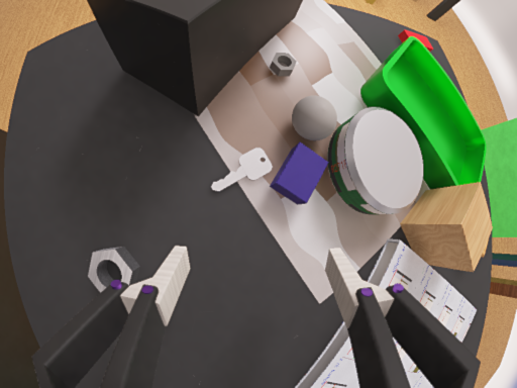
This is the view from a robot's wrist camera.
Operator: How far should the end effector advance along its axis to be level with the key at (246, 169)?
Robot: 6.3 centimeters
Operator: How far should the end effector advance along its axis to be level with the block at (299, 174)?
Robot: 5.2 centimeters
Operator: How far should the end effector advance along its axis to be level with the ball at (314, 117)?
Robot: 5.8 centimeters
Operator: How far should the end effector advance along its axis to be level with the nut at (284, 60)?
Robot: 10.9 centimeters
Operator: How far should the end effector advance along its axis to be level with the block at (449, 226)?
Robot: 2.0 centimeters
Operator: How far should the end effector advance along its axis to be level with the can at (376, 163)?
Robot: 5.1 centimeters
